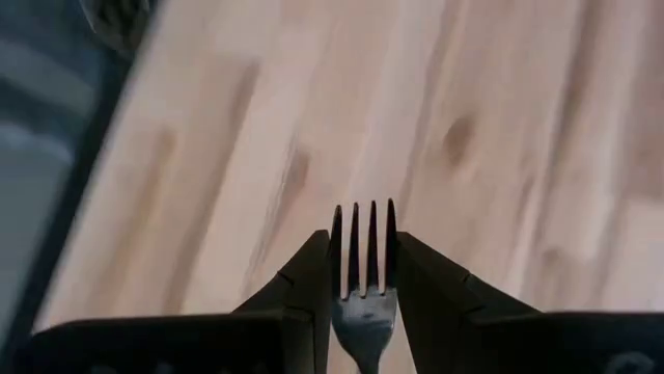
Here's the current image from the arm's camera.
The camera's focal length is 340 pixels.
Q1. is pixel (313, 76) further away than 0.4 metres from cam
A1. no

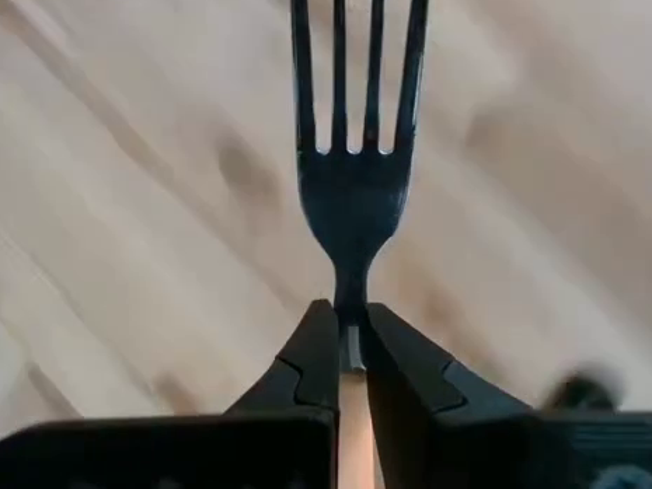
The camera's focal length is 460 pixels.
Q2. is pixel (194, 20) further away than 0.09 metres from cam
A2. yes

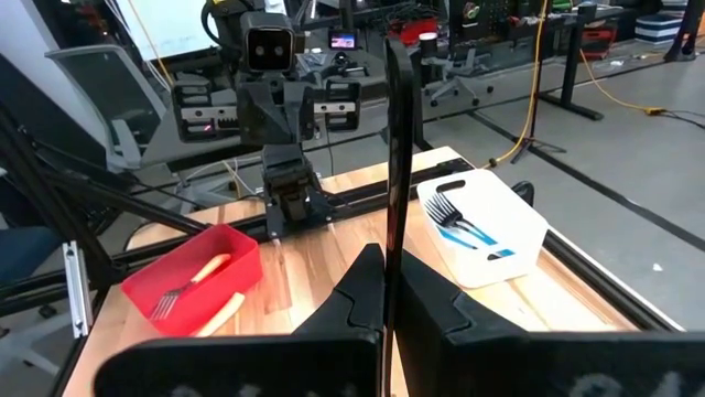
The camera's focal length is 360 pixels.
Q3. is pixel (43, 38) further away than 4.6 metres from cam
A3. no

